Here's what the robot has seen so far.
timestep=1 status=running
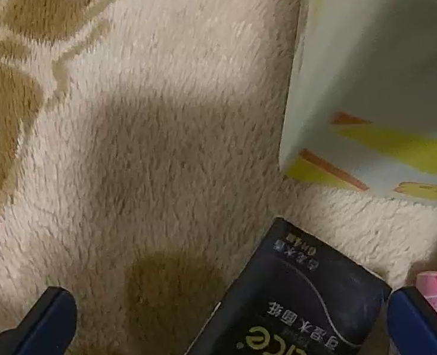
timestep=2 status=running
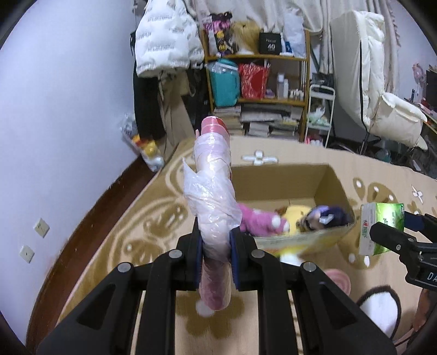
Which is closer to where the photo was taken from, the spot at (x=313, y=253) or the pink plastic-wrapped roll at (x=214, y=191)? The pink plastic-wrapped roll at (x=214, y=191).
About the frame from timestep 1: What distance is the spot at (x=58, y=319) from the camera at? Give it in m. 0.091 metres.
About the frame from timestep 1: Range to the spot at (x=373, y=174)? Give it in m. 0.099 metres.
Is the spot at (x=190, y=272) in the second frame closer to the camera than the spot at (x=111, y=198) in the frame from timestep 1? Yes.
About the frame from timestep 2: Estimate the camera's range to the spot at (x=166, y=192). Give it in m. 0.459 metres.
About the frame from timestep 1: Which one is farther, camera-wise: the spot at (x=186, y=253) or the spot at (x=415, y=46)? The spot at (x=186, y=253).
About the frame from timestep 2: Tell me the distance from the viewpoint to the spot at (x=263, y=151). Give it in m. 0.549 metres.
